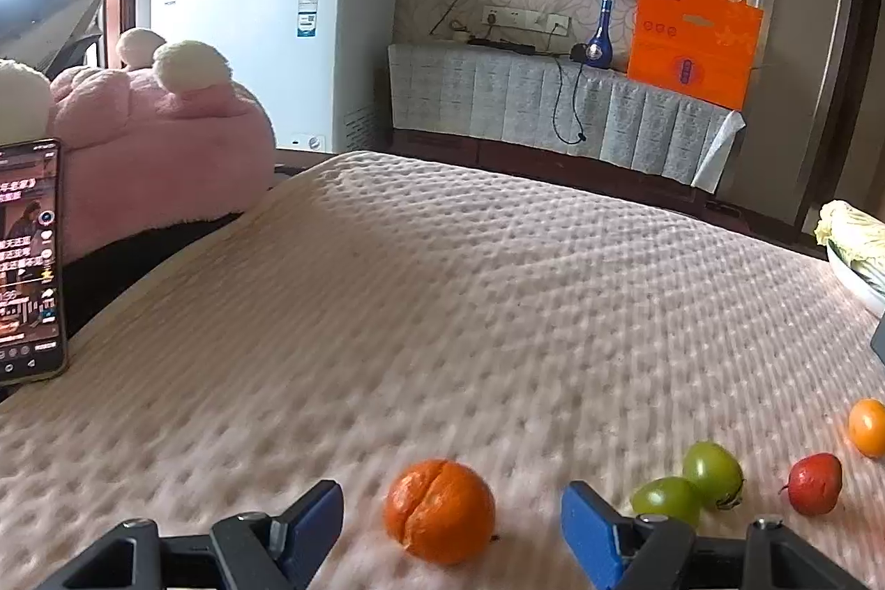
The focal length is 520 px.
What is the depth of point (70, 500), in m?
0.177
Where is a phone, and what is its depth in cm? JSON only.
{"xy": [12, 264], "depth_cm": 22.7}
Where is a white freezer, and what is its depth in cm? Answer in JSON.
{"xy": [274, 38], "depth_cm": 142.4}
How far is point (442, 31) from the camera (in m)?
1.858
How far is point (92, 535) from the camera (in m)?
0.166
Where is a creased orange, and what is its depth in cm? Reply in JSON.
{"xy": [441, 522], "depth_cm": 17.3}
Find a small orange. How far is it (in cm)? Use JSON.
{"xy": [872, 426], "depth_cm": 23.8}
